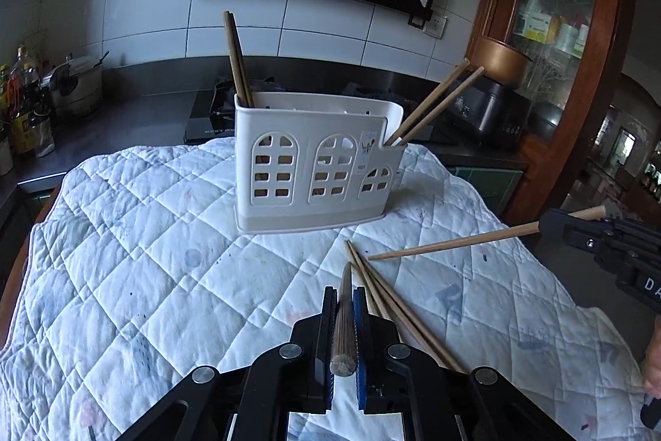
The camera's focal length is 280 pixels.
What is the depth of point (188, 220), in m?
0.296
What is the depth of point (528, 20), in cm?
78.2
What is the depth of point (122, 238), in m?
0.248
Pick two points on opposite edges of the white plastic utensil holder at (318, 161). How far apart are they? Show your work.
Actual span ≈ 15.6 cm
Edges: (320, 94), (320, 229)
Apparent span = 229 - 94 = 135 px
